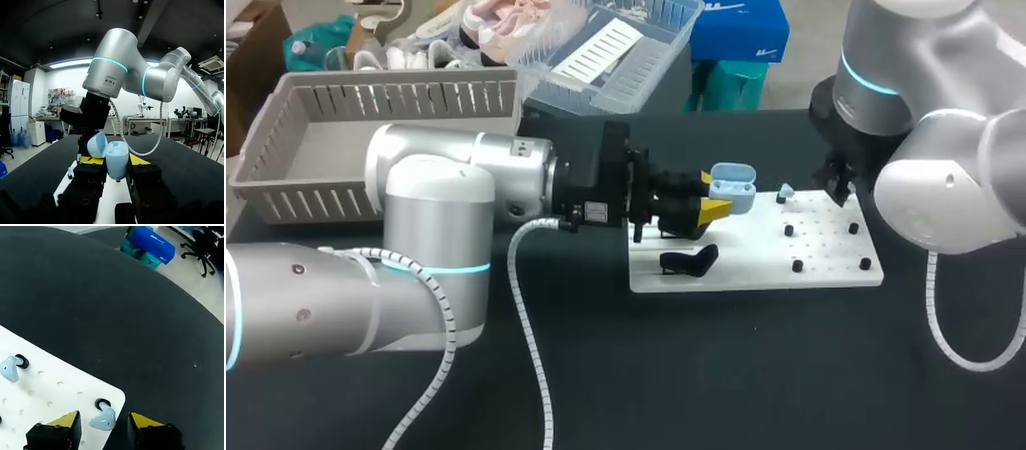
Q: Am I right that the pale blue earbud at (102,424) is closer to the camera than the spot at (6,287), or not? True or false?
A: true
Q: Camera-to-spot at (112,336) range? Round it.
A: 6in
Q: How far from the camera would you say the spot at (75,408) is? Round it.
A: 5in
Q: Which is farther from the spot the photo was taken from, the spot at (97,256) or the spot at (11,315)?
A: the spot at (97,256)
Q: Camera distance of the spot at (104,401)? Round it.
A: 5in
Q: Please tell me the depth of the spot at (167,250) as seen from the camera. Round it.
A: 35in
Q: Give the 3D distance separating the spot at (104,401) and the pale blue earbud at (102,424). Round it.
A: 1in
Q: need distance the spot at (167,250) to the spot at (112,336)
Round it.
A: 41in
